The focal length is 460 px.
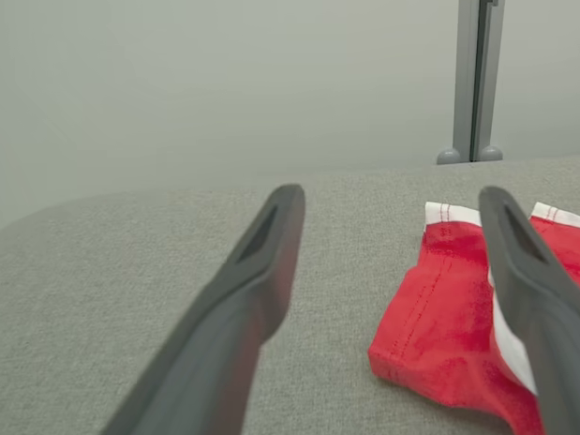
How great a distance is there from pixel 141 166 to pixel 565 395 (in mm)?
807

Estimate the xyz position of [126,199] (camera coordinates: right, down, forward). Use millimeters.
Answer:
(-159, -20, 508)

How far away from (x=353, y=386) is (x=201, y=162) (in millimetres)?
597

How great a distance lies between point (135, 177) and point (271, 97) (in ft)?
0.888

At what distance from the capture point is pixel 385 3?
23.67 inches

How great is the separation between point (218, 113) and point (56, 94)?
0.772ft

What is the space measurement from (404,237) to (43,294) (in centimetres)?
25.8

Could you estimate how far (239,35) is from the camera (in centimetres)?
66.2

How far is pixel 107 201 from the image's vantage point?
0.515 m

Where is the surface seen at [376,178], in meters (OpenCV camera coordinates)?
(0.083, -0.038, 0.448)

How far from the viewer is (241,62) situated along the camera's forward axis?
0.685 metres

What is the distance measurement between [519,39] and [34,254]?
631 millimetres

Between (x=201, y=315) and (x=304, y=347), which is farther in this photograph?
(x=304, y=347)

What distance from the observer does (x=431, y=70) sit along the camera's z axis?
645 mm

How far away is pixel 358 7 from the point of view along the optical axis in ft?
2.008

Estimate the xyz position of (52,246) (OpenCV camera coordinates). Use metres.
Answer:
(-0.191, 0.021, 0.437)

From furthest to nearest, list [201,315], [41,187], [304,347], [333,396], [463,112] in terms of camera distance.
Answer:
[41,187] > [463,112] > [304,347] > [333,396] > [201,315]

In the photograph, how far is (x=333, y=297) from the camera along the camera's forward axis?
30.6 centimetres

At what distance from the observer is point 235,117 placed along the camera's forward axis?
737 mm

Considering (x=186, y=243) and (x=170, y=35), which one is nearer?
(x=186, y=243)

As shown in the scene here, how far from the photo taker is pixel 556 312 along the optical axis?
67 mm

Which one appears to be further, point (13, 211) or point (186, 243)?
point (13, 211)

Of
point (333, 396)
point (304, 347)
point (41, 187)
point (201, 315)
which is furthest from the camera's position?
point (41, 187)
